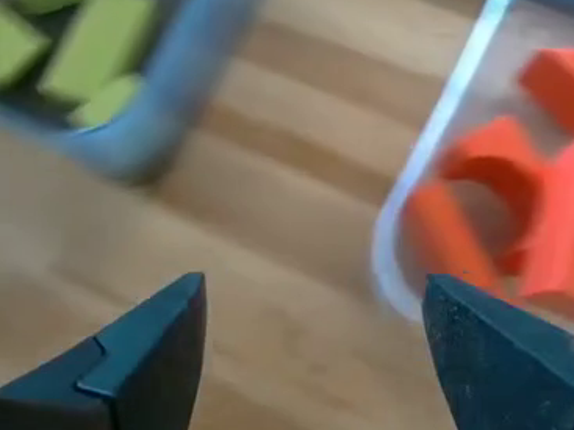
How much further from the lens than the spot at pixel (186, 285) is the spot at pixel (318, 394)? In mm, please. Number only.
118
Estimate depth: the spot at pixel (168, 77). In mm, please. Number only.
182
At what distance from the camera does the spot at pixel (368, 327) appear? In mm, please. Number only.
223
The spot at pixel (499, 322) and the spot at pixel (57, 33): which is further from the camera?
spot at pixel (57, 33)
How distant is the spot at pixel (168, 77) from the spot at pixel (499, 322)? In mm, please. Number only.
143
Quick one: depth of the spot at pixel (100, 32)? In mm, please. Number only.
236
